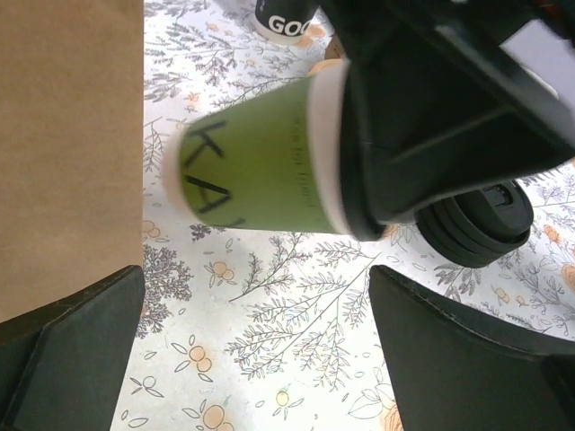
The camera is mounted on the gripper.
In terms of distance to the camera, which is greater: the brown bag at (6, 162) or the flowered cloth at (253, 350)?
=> The flowered cloth is further away.
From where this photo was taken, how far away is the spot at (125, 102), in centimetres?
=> I'd estimate 9.7 cm.
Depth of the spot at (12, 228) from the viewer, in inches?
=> 4.6 in, roughly.
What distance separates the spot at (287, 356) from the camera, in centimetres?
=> The spot at (287, 356) sits about 25.0 cm away.
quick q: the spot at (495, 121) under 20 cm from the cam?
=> Yes.
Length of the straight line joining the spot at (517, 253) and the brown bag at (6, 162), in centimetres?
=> Around 41.8 cm, point to point.
